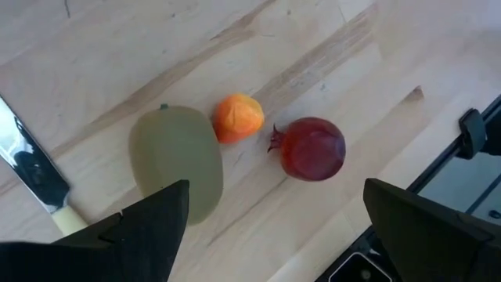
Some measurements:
Estimate the straight-line distance from the gripper tips to the cream-handled knife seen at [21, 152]. I need it in meters. Answer: 0.139
so is the tan-green oval fruit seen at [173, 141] left of the tool tip or what Answer: Yes
Say whether I should move up or down, in my camera's view, to point at the tan-green oval fruit. Answer: up
